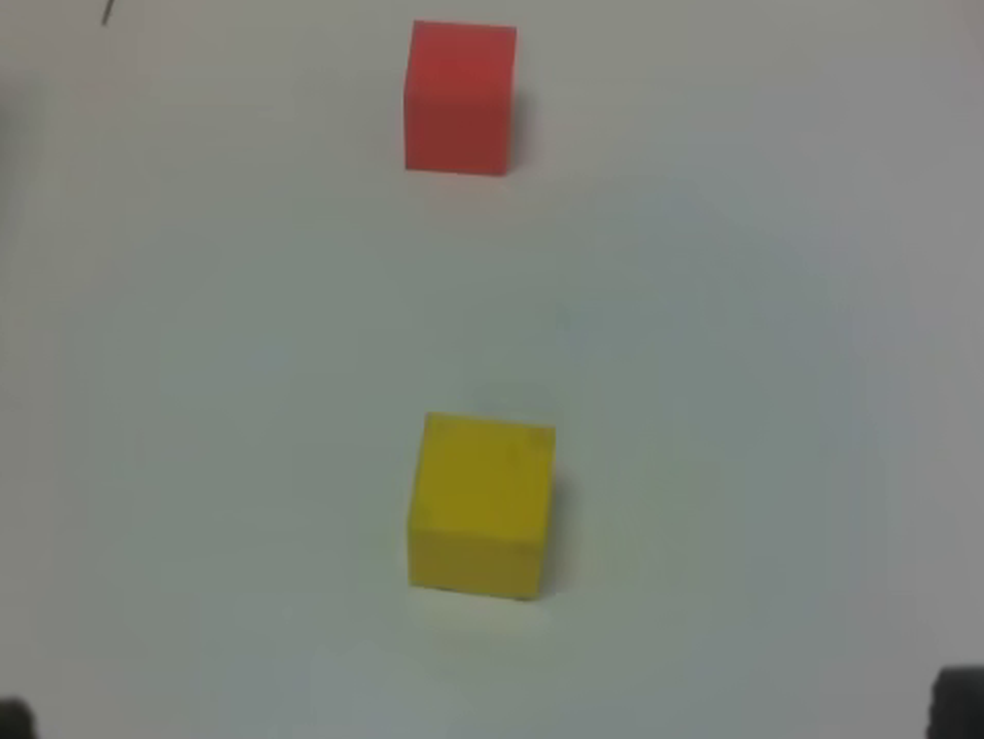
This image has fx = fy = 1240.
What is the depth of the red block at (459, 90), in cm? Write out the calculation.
Real size ≈ 5.6 cm
Endpoints: (454, 172), (464, 24)
Size in pixels = √((464 − 454)² + (172 − 24)²) = 148 px
Depth = focal length × real size / size in pixels = 1240 × 5.6 / 148 = 46.9 cm
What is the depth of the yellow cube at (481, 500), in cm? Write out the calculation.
Real size ≈ 5.2 cm
Endpoints: (470, 591), (491, 421)
Size in pixels = √((491 − 470)² + (591 − 421)²) = 171 px
Depth = focal length × real size / size in pixels = 1240 × 5.2 / 171 = 37.7 cm
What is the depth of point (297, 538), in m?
0.399
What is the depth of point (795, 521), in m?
0.397
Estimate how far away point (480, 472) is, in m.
0.367
